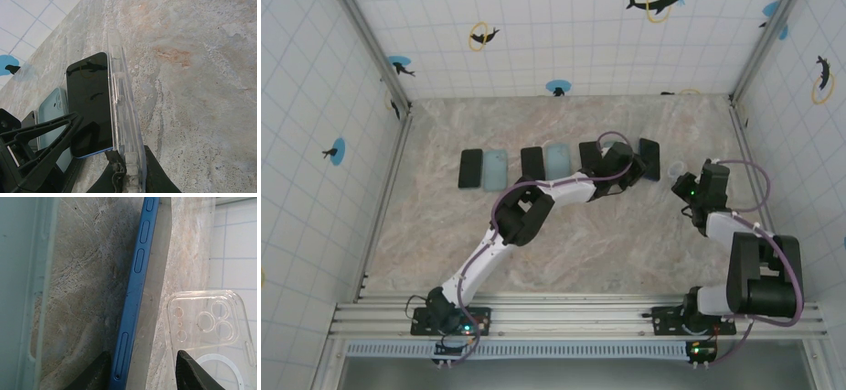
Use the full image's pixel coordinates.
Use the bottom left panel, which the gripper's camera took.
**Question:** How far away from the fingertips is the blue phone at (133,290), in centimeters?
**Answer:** 4.0 cm from the fingertips.

